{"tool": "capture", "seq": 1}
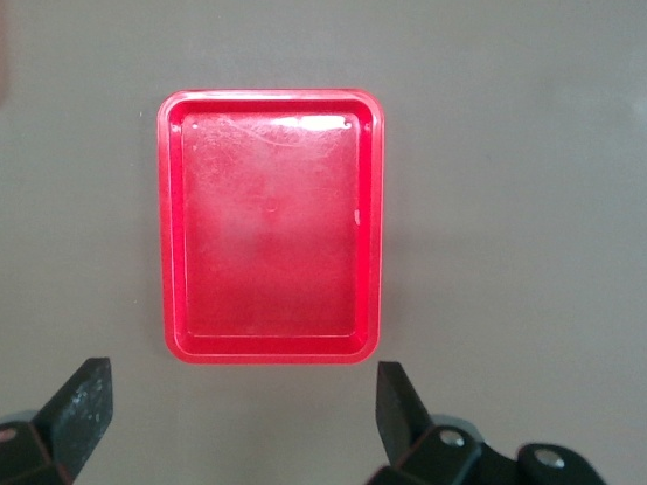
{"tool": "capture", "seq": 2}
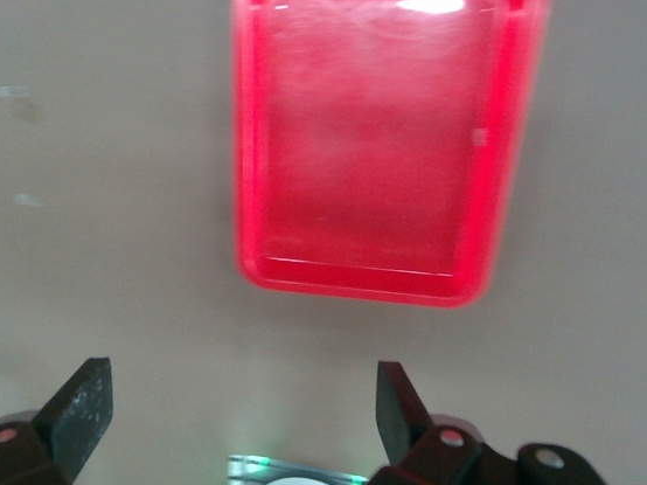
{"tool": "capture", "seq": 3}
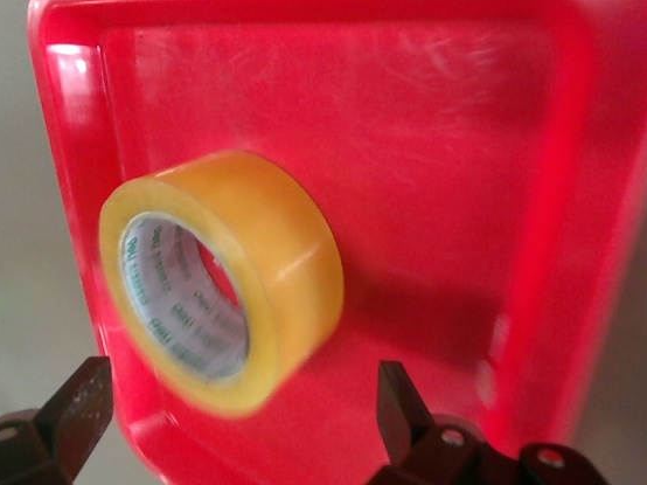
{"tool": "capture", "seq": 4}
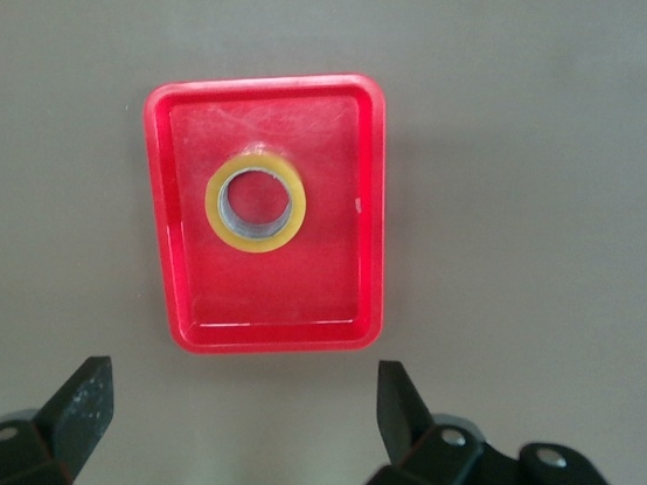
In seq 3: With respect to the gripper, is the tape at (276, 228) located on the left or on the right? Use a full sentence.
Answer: To bring the tool in line with the tape at (276, 228), nudge it right.
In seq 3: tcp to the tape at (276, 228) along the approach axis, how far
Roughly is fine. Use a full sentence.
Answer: Moving straight along its axis, the tool tip reaches the level of the tape at (276, 228) after 22mm.
